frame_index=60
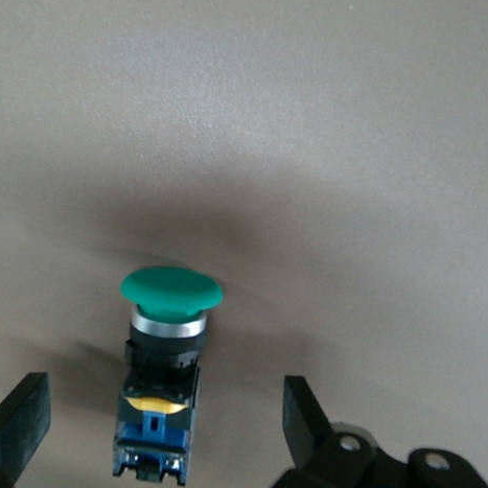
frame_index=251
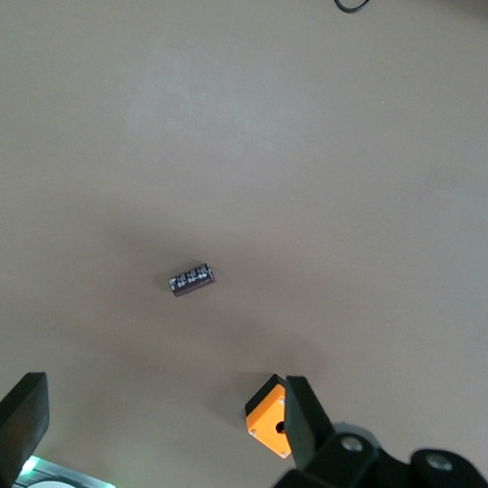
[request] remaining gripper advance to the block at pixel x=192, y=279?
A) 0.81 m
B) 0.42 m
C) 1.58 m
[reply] B) 0.42 m
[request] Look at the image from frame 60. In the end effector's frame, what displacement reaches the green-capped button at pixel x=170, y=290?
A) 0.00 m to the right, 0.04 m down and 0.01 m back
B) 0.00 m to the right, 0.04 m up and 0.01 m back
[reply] B) 0.00 m to the right, 0.04 m up and 0.01 m back
